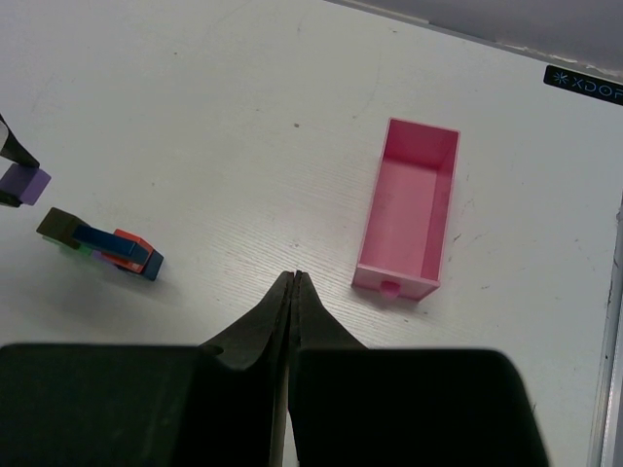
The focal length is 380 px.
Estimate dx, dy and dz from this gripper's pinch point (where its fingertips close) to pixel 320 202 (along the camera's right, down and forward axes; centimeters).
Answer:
(1.7, -5.8, 28.9)

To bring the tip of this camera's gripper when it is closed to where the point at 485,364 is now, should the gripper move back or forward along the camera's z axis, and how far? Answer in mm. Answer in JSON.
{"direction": "back", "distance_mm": 116}

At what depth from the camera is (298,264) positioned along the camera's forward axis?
0.41 m

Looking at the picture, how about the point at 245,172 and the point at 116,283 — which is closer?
the point at 116,283

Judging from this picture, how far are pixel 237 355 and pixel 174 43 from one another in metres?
0.57

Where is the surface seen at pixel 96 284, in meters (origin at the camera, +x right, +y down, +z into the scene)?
(-0.233, 0.049, 0.411)

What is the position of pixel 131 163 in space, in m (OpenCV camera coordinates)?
(-0.220, -0.092, 0.463)

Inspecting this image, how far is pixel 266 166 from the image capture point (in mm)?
457

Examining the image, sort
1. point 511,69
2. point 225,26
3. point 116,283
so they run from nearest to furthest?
point 116,283
point 511,69
point 225,26

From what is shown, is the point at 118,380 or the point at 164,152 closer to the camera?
the point at 118,380

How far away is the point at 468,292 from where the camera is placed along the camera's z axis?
39.9 centimetres

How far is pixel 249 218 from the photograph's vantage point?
1.423 ft

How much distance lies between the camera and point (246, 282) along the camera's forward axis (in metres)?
0.41

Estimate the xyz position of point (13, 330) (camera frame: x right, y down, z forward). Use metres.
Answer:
(-0.313, 0.096, 0.395)

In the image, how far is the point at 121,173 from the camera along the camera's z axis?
1.503ft

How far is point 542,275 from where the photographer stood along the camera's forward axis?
404 mm

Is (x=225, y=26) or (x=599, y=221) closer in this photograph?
(x=599, y=221)

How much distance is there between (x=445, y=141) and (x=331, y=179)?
0.432 feet

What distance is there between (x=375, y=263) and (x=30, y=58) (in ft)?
1.80

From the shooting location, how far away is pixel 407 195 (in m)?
0.44

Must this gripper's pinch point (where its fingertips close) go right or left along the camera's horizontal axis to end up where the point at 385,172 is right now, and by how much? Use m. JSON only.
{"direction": "right", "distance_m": 0.093}

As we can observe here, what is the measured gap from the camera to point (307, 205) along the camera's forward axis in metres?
0.44

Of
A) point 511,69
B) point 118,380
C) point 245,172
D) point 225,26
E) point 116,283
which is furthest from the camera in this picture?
point 225,26

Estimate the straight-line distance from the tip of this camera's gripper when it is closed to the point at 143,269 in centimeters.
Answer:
28.6

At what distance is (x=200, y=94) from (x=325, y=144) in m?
0.18

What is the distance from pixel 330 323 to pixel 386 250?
33.0 centimetres
